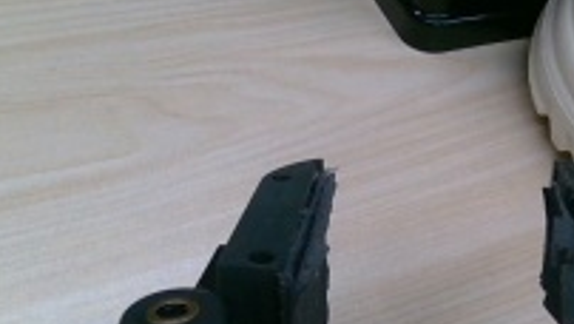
Find the distance between the spot at pixel (146, 291) and the camera. Answer in inches. Tell me briefly.
Answer: It's 6.5 inches away.
Am I right that the spot at pixel (166, 135) is closer to the camera than the spot at pixel (277, 203), or not?
Answer: no
what is distance of the spot at pixel (353, 157) to the camera
Answer in inches. Tell me briefly.
Answer: Estimated at 7.8 inches.
Determine the distance from the spot at pixel (171, 208) to the spot at pixel (146, 291). Answer in inches. Tell me briefly.
Answer: It's about 1.1 inches.
Does the spot at pixel (521, 220) sit beyond the 20 inches mark from the camera?
Answer: no
